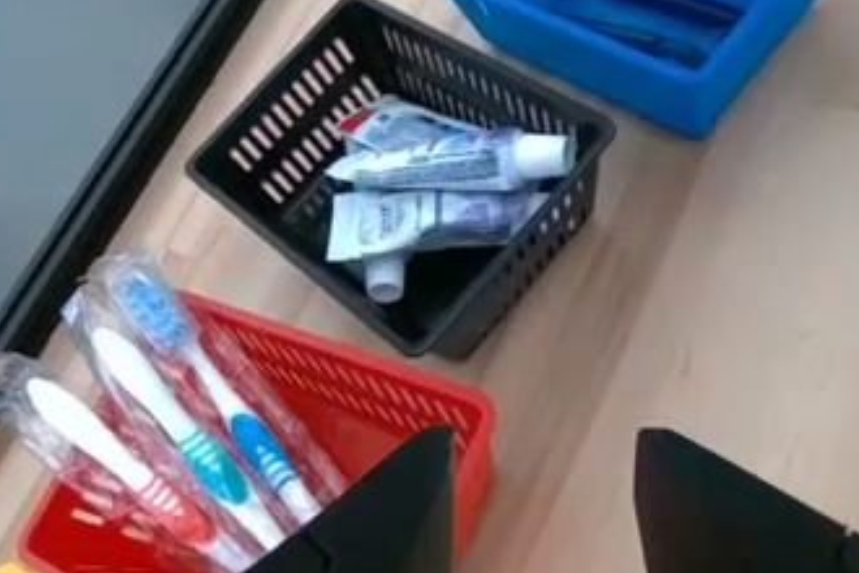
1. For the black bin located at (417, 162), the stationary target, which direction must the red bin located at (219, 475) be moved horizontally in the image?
Right
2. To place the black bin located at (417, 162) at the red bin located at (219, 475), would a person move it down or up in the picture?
Down
